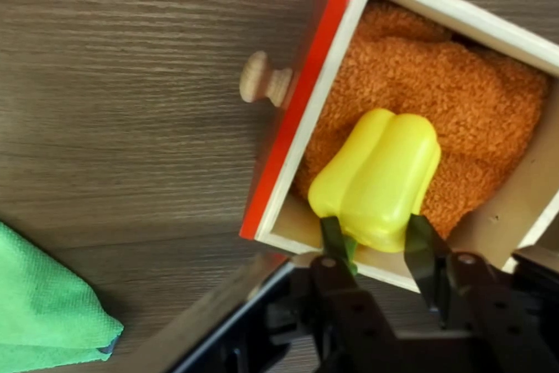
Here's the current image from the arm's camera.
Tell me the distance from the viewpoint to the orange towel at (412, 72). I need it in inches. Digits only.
7
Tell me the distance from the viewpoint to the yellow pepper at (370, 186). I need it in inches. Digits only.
6
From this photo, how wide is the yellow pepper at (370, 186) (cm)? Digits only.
4
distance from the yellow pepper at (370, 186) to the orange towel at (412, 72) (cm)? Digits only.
5
